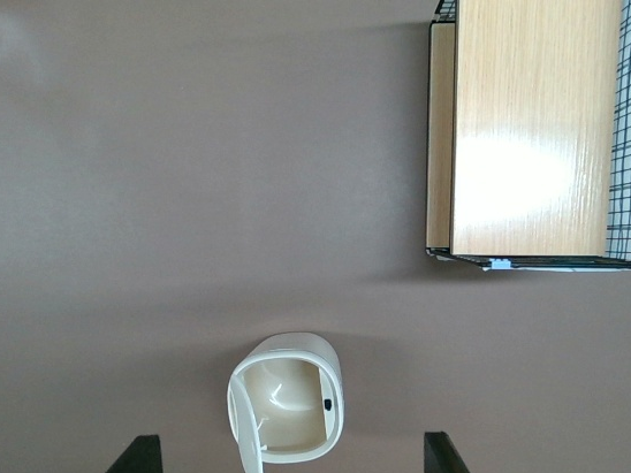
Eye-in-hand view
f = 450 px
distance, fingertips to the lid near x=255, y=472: 32.5 centimetres.
